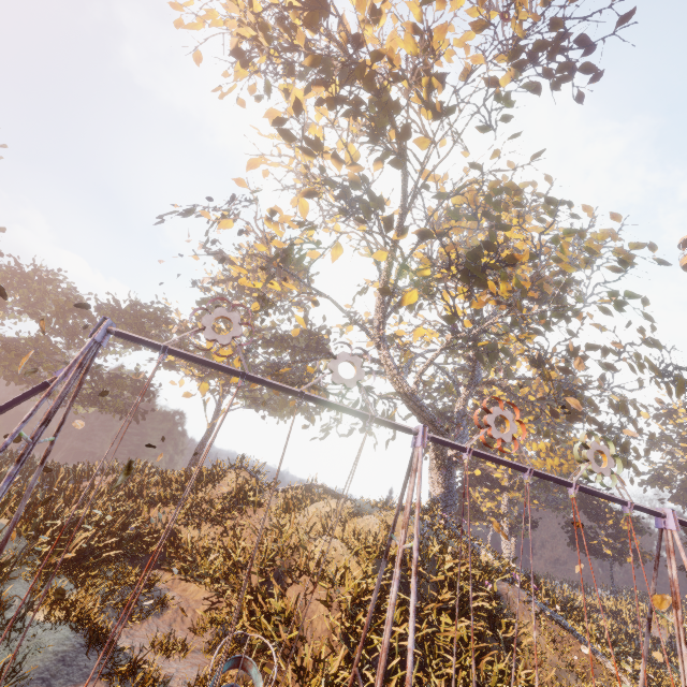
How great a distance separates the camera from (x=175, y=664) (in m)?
8.80

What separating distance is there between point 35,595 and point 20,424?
8200 millimetres

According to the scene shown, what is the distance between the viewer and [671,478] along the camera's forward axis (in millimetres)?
61281

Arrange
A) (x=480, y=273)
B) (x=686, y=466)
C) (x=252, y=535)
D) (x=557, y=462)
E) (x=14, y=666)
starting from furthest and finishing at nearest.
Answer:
(x=686, y=466) → (x=557, y=462) → (x=252, y=535) → (x=480, y=273) → (x=14, y=666)

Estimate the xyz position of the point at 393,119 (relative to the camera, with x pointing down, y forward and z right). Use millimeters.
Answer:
(-9493, 14570, 2117)

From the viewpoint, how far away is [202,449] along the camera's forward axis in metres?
38.8

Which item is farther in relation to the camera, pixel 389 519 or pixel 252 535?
pixel 389 519

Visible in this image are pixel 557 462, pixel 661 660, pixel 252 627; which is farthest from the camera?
pixel 557 462

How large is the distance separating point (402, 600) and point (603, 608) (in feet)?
126

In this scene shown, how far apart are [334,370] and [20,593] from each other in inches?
419

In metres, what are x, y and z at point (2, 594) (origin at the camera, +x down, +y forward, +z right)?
(5.98, 8.20, -8.13)

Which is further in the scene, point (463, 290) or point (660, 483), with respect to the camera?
point (660, 483)

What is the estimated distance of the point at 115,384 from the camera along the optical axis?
116 feet

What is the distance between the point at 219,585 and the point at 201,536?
4385 millimetres

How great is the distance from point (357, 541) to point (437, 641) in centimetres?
389

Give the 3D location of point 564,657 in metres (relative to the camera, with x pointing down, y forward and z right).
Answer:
(11.36, 12.43, 7.98)

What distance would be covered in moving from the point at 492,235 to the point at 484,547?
16733 mm

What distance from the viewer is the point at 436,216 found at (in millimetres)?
18672

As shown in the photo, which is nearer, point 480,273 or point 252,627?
point 252,627

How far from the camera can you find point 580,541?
1654 inches

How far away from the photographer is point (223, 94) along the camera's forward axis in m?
15.8

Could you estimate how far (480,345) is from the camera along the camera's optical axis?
20391 mm

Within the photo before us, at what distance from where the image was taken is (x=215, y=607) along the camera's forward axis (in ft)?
37.8
